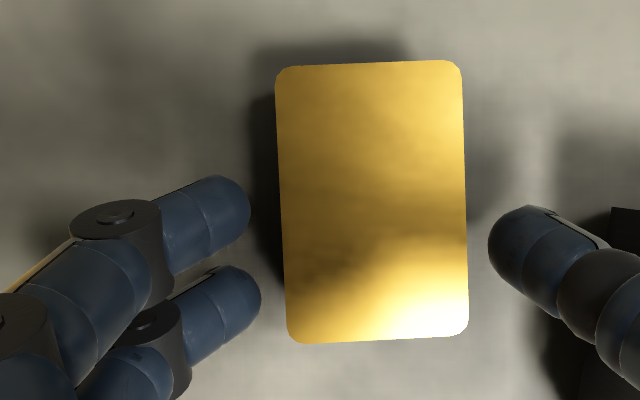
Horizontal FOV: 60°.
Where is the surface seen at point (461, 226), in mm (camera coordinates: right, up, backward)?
(31, -6, -121)

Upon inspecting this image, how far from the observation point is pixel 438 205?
0.397 feet

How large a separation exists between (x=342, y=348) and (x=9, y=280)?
0.088 m

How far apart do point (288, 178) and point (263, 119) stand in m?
0.030

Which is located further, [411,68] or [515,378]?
[515,378]

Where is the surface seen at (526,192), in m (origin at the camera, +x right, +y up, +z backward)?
(0.054, 0.002, -0.147)

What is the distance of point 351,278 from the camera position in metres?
0.121

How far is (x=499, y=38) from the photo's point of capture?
0.144 m

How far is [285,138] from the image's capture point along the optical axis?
0.119 metres

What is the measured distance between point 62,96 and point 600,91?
13.9 centimetres

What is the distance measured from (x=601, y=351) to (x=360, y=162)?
0.189 ft

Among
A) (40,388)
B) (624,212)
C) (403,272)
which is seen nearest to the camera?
(40,388)

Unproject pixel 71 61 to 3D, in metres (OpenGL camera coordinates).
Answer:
(-0.063, 0.035, -0.141)

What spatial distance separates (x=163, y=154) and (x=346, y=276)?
0.058m

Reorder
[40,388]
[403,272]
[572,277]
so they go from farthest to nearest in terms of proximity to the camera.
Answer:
[403,272], [572,277], [40,388]

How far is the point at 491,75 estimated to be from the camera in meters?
0.145

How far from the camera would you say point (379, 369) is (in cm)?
14.8

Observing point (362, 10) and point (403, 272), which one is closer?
point (403, 272)

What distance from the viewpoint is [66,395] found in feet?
0.220

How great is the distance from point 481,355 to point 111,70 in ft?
0.399

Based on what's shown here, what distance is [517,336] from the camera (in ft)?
0.489

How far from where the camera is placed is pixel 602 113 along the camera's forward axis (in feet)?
0.480

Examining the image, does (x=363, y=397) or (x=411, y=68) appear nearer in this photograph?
(x=411, y=68)
